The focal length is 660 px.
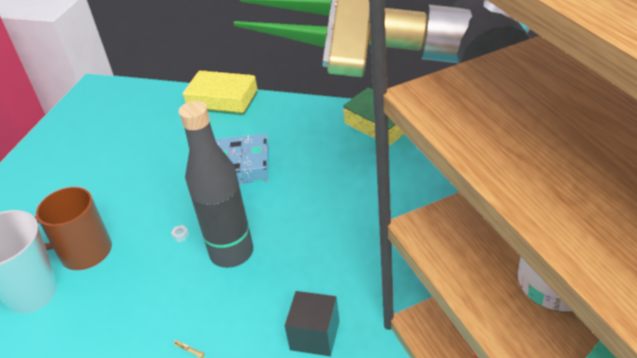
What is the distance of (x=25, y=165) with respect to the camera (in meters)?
1.044

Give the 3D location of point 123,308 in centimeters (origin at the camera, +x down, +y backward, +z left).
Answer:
(16.0, -81.4, 24.0)

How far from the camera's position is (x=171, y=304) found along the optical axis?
32.00 inches

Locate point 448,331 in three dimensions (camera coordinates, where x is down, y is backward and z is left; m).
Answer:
(0.168, -0.727, -0.143)

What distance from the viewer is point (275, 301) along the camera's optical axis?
31.55 inches

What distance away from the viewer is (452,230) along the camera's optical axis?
62.9cm

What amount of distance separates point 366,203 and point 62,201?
1.334ft

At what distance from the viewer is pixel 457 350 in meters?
0.708

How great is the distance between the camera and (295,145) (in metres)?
1.019

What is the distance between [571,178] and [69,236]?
2.025 ft

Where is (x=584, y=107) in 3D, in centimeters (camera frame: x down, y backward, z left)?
(-5.4, -50.1, -20.1)

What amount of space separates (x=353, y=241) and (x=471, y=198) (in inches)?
16.30

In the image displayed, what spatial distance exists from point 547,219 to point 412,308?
35.6 centimetres

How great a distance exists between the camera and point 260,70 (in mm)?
2632

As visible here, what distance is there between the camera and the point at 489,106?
51.3cm

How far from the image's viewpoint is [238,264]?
0.847 meters
